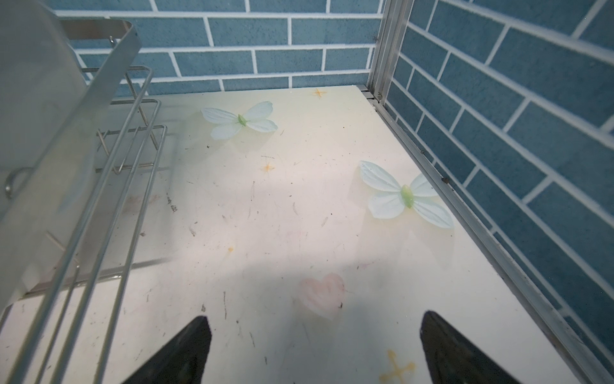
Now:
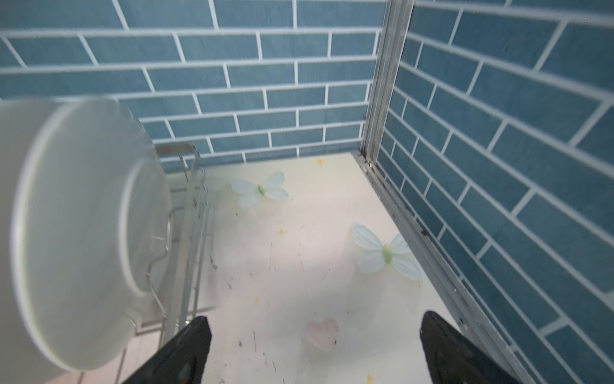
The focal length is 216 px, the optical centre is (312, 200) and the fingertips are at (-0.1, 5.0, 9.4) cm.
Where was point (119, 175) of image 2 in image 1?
out of view
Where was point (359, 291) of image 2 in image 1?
[372, 240]
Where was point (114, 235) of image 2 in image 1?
out of view
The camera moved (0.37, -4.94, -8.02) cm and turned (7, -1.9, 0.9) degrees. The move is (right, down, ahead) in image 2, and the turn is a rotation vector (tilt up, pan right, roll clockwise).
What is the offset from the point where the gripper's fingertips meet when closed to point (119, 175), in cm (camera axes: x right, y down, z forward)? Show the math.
Match in image 1: out of view, so can't triangulate
Depth by eye ≈ 15.0 cm
Right of the camera = (x - centre x) * depth / focal length = (119 - 312) * 15.0 / 216 = -13.4 cm
Down from the camera = (y - centre y) * depth / focal length = (175 - 200) * 15.0 / 216 = -1.7 cm
From the fingertips = (right, down, depth) - fingertips = (-13.4, -1.7, 15.0) - (-0.1, 5.0, 9.4) = (-13.3, -6.7, 5.6) cm
Between the fingers? no
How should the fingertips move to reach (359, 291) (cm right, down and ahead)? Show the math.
Match in image 1: (372, 240)
Lens distortion: small
Corrected for the turn = (372, 240) rotated by (-7, 1.9, -0.9) degrees = (383, 268)
Shift in x = 383 - 359 = 24 px
Pixels from centre = 383 - 312 = 71 px
Depth = (focal length * move right - pixels from centre * move ahead) / shift = (216 * 0.37 - 71 * (-8.02)) / 24 = (79.92 - (-569.42)) / 24 = 649.34 / 24 = 27.1 cm
Right of the camera ≈ 5.9 cm
Down from the camera ≈ 10.5 cm
From the fingertips = (right, down, depth) - fingertips = (5.9, 10.5, 27.1) - (-0.1, 5.0, 9.4) = (6.0, 5.5, 17.7) cm
Between the fingers? no
